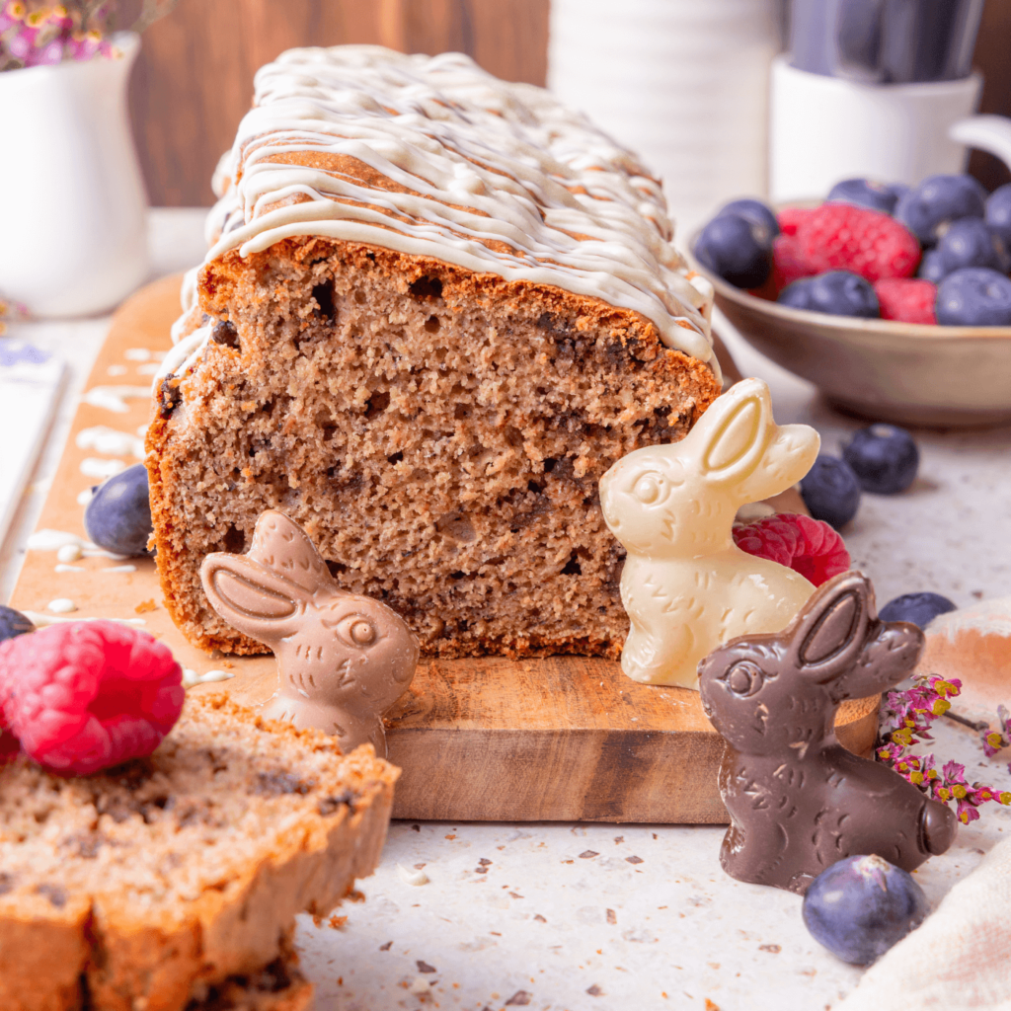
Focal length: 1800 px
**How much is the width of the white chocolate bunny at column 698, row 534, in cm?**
3

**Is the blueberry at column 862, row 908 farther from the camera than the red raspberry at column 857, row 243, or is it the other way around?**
red raspberry

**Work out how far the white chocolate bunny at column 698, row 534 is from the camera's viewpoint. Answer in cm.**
26

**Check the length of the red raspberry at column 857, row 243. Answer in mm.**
27

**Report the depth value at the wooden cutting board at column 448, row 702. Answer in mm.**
272

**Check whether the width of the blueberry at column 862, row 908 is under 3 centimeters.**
Yep

